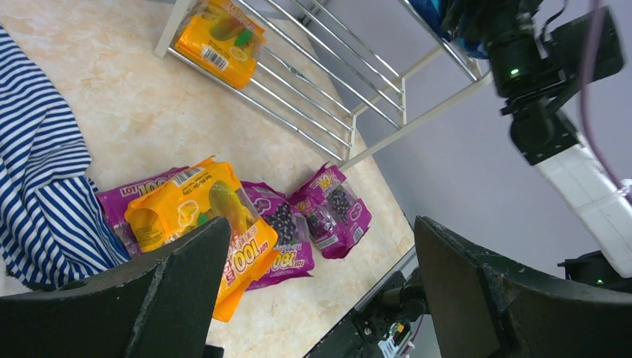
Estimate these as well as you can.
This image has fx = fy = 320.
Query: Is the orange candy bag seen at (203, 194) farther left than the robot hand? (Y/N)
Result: Y
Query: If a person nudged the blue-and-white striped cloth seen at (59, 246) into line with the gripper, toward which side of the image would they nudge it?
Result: Right
